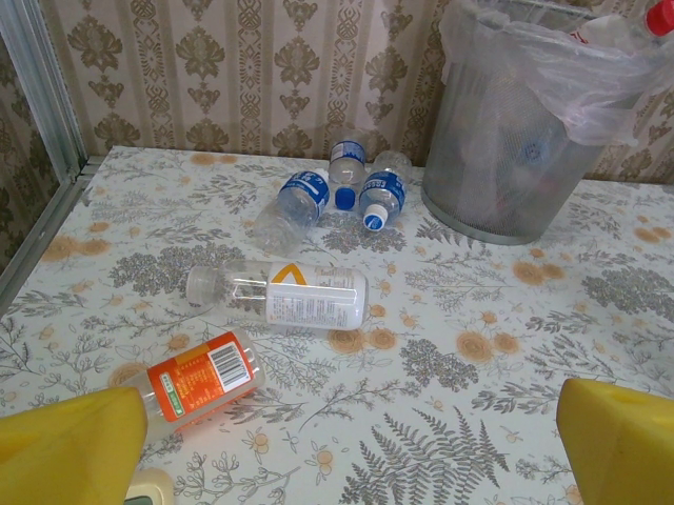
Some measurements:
The front-to-back separation from the beige block at x=147, y=489 back to the grey bin at x=474, y=159 is 247 millimeters.
The front-to-back separation from point x=487, y=416 back to point x=368, y=205 is 175 millimeters.
The front-to-back separation from point x=537, y=409 back to point x=250, y=137 is 280 millimeters.
The front-to-back separation from point x=328, y=318 back to point x=216, y=209 is 162 millimeters.
A straight line from point x=537, y=409 to the grey bin at x=474, y=159 would be 314 millimeters long.
